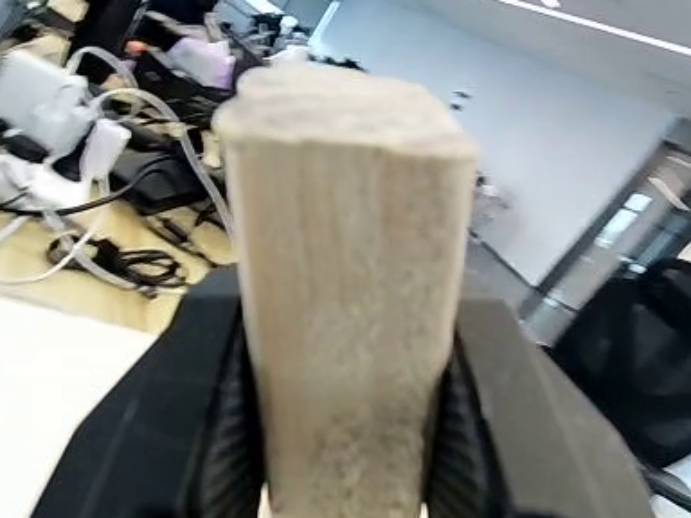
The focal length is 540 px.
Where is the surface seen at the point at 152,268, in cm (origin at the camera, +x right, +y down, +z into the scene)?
(-21.0, 1.0, 59.1)

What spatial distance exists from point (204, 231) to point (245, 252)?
2.368ft

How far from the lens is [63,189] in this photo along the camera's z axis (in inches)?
22.82

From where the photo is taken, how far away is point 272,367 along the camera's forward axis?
2.64 inches

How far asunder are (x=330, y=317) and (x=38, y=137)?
63.1 cm

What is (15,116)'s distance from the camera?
582 mm

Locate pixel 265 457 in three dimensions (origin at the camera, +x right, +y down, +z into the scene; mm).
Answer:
(-11, 28, 76)

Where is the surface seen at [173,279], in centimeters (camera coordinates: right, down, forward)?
(-18.9, 2.2, 59.8)

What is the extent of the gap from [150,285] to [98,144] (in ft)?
0.586

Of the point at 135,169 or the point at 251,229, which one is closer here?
the point at 251,229

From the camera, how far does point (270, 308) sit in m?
0.064

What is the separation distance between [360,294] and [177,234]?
0.665 metres

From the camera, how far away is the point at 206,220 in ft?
2.580

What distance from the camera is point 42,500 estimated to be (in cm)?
5.5

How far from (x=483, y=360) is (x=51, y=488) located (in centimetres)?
4.9

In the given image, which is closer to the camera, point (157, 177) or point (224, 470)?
point (224, 470)

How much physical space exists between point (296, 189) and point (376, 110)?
0.015 metres

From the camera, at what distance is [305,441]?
72 mm

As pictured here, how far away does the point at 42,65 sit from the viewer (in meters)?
0.598

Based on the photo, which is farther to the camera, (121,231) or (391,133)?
(121,231)

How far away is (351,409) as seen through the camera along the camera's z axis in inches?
2.73
